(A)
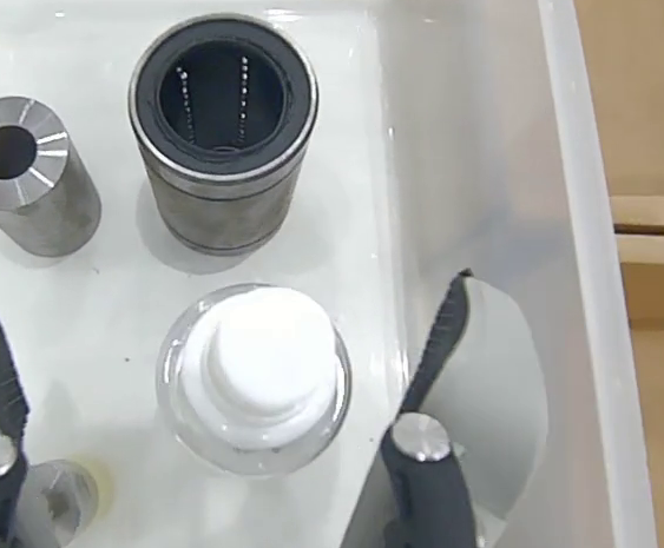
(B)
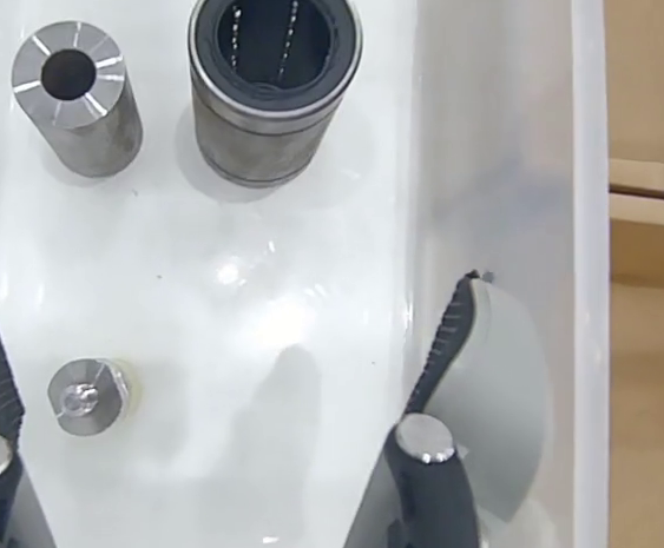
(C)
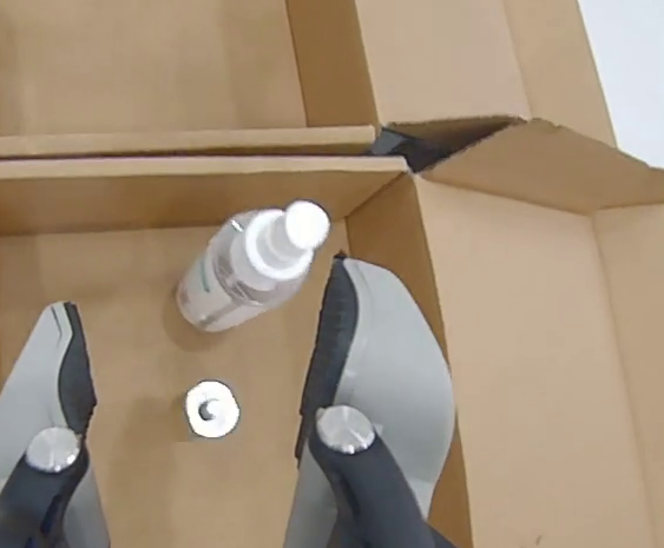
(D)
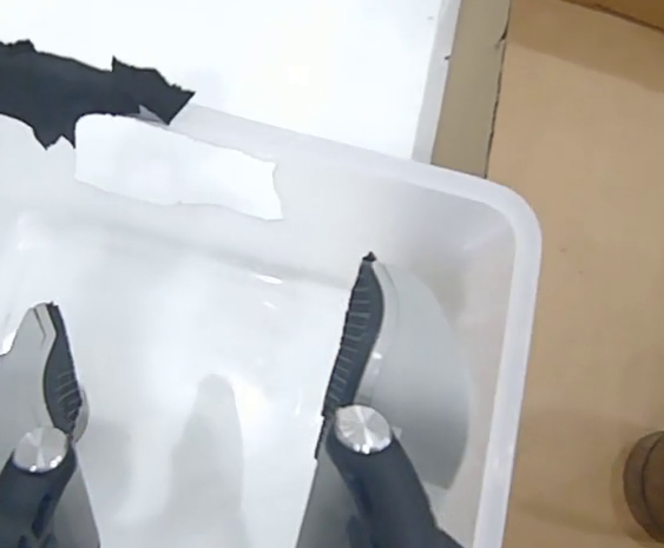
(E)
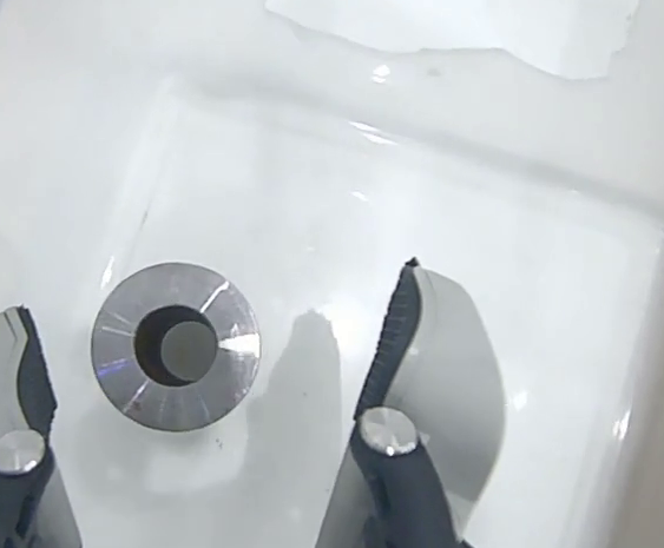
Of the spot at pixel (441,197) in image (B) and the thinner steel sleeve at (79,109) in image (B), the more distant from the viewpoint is the spot at pixel (441,197) in image (B).
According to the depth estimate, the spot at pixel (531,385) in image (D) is 0.28 m from the camera.
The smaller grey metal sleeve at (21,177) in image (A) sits 0.16 m from the camera.
